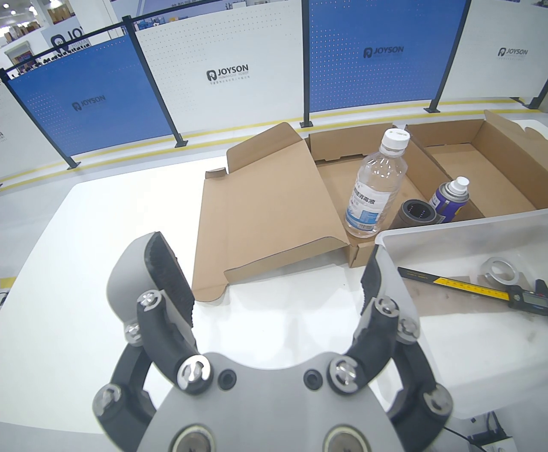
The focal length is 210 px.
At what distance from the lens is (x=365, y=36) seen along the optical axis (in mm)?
1711

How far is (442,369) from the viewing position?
0.24 meters

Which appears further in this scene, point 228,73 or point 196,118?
point 196,118

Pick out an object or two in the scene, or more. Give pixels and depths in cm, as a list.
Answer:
- bottle [374, 188]: 28.9 cm

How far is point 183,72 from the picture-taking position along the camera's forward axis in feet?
6.13

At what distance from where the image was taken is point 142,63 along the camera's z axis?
5.835 ft

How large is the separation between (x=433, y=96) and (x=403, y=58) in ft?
1.99

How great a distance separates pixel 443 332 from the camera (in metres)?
0.27

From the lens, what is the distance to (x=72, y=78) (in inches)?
70.15

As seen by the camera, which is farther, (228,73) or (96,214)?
(228,73)

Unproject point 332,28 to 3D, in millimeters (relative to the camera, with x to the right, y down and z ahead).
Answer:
(554, -1794, 1668)

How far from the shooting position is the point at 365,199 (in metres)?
0.31

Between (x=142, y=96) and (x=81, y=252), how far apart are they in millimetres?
2278

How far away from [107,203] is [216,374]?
64.5cm

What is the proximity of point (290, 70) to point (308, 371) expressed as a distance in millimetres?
2471

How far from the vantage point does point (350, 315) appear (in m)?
0.30

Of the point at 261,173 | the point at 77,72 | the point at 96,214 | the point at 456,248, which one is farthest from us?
the point at 77,72

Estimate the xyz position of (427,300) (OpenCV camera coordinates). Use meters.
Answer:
(0.238, 0.098, 0.297)
